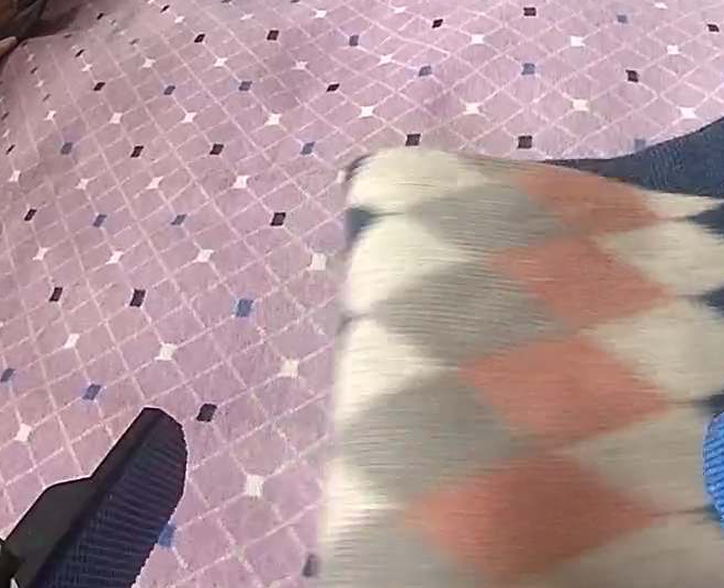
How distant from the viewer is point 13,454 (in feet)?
0.801

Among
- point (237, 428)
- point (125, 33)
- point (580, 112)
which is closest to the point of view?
point (237, 428)

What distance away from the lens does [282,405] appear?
23.6 centimetres

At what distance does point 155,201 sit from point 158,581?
0.191 meters

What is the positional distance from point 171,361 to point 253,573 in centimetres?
9.6

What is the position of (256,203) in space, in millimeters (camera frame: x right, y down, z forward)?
(-49, -41, 309)

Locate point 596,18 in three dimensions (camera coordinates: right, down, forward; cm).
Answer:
(12.7, -15.1, 33.6)

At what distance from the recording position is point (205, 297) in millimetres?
277

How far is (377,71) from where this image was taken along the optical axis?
352 mm

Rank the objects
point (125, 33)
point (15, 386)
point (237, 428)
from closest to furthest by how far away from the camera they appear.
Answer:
point (237, 428), point (15, 386), point (125, 33)

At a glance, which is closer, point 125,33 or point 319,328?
point 319,328

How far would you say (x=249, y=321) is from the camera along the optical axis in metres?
0.264

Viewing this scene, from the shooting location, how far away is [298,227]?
29.1 centimetres

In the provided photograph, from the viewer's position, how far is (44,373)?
0.269 metres

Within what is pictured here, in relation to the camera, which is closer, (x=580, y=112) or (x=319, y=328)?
(x=319, y=328)

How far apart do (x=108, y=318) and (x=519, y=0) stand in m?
0.279

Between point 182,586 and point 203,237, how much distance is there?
15.7 centimetres

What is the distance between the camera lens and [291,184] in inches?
12.25

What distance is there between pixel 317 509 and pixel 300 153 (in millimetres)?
181

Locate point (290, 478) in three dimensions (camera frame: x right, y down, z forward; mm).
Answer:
(-24, 60, 216)

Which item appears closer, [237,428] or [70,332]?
[237,428]

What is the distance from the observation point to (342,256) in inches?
10.84

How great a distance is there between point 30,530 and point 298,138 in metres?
0.273
